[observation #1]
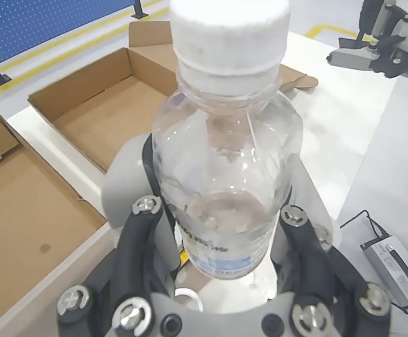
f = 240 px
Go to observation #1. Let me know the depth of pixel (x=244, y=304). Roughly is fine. Approximately 29 cm.
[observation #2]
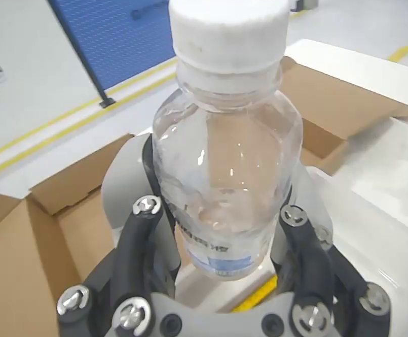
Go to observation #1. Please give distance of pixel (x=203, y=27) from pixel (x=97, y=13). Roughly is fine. It comes to 287 cm.
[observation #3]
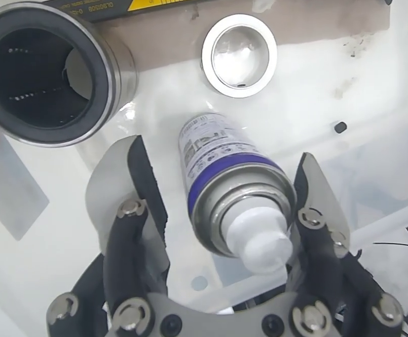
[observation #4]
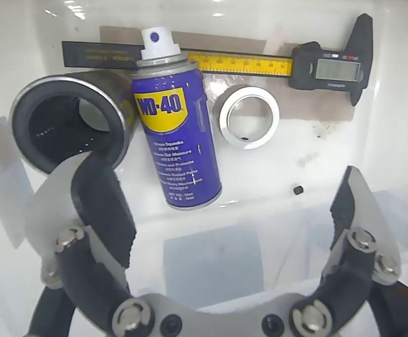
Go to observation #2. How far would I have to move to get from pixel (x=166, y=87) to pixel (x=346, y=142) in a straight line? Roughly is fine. About 223 cm apart.
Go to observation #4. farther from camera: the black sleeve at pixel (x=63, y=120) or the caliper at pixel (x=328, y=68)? The caliper is further away.
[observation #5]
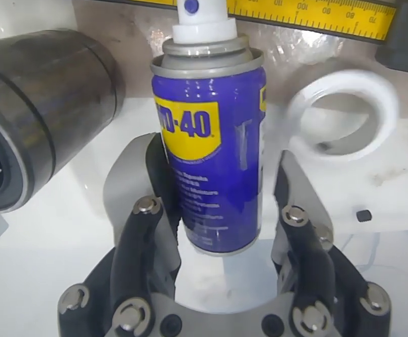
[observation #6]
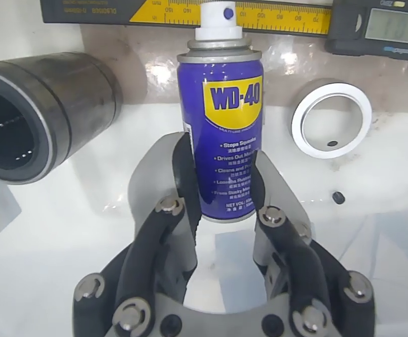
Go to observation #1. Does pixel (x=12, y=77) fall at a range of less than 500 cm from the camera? Yep.
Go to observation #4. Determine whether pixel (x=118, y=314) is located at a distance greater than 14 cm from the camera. Nope.
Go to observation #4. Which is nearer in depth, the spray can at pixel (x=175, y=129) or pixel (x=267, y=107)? The spray can at pixel (x=175, y=129), it seems.
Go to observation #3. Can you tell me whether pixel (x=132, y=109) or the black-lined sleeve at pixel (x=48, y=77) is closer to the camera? That would be the black-lined sleeve at pixel (x=48, y=77).
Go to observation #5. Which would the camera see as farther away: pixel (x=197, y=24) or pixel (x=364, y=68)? It would be pixel (x=364, y=68).
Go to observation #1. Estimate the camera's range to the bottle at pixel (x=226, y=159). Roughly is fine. Around 9 cm.
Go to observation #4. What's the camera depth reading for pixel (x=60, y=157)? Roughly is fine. I'd estimate 12 cm.
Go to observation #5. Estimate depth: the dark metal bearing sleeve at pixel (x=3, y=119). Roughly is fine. It's about 6 cm away.
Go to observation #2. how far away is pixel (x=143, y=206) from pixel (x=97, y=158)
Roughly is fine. Around 43 cm.
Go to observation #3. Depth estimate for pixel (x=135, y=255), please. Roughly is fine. Approximately 8 cm.
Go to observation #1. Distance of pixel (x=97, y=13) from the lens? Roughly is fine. Approximately 230 cm.
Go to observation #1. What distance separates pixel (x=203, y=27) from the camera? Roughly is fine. About 6 cm.
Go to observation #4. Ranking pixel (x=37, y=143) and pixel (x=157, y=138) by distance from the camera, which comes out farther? Pixel (x=157, y=138).
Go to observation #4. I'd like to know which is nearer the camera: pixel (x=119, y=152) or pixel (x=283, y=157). Pretty sure it's pixel (x=119, y=152).
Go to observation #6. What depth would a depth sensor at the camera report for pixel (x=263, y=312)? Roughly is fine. About 6 cm from the camera.
